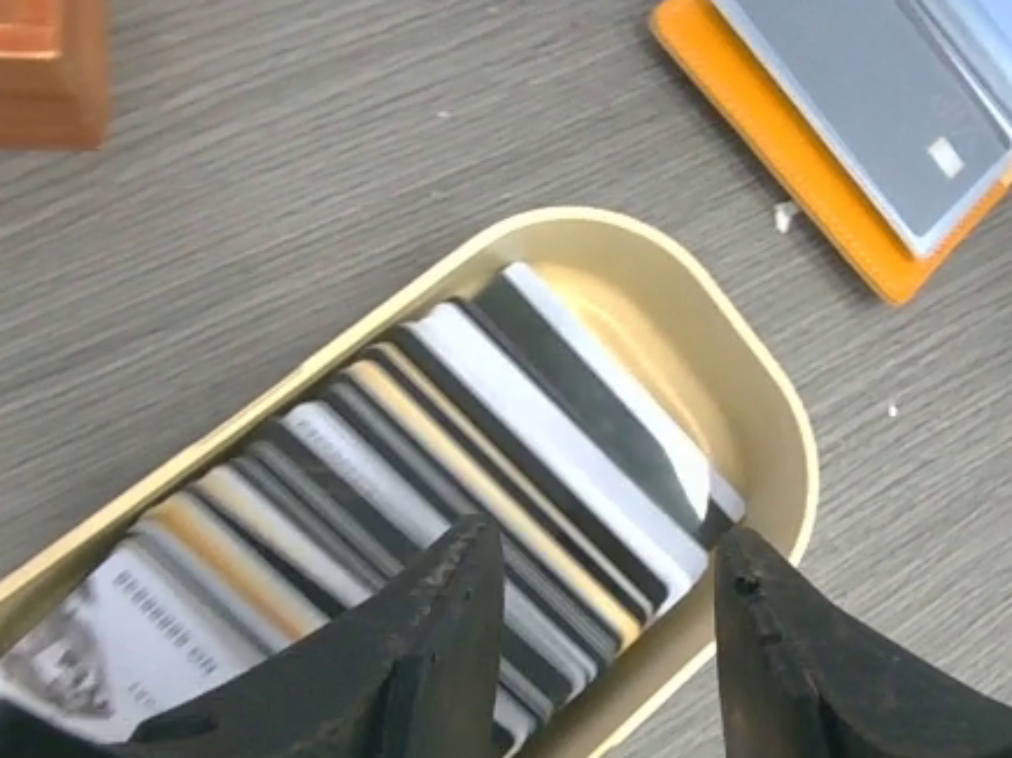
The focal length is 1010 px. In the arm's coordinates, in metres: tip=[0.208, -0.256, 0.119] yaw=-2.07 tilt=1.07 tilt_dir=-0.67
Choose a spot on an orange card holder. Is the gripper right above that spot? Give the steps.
Orange card holder: at (699, 38)
Where the gripper would land: (484, 567)
Gap right in the picture ≈ 0.050 m
Gap up in the picture ≈ 0.138 m
Picture right, in the arm's axes = (cos(yaw), sin(yaw)) = (cos(-2.07), sin(-2.07)) = (-0.479, -0.878)
Picture up, in the arm's axes = (-sin(yaw), cos(yaw)) = (0.878, -0.479)
Move = gap right × picture right + gap up × picture up = 0.050 × (-0.479, -0.878) + 0.138 × (0.878, -0.479) = (0.097, -0.110) m
Goal = tip + move = (0.208, -0.256) + (0.097, -0.110) = (0.305, -0.366) m
Distance to move = √(0.097² + (-0.110)²) = 0.147 m
Lined up (within 0.02 m)? 0.147 ≥ 0.02, so no
